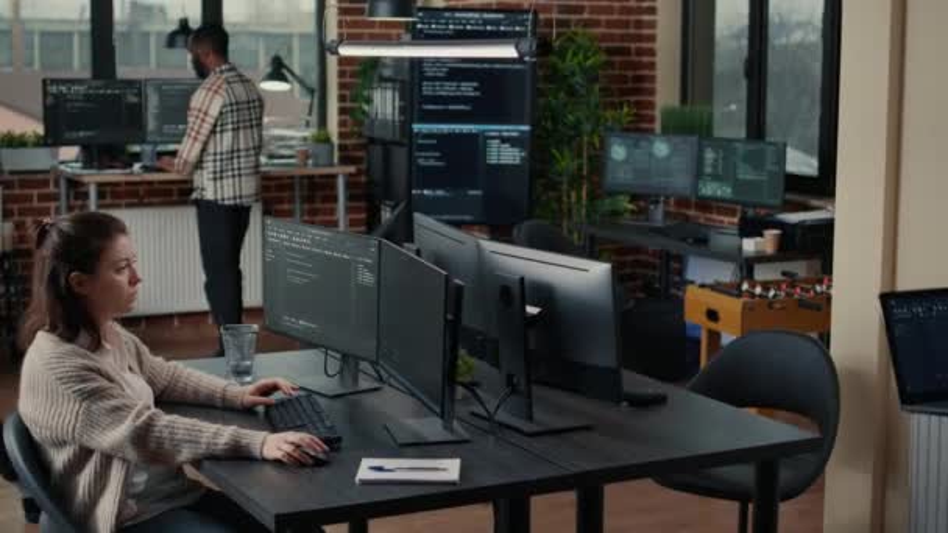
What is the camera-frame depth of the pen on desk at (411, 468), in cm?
302.1
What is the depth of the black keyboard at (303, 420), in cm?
343.2
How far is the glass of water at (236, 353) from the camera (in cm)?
388.9
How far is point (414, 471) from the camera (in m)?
3.008
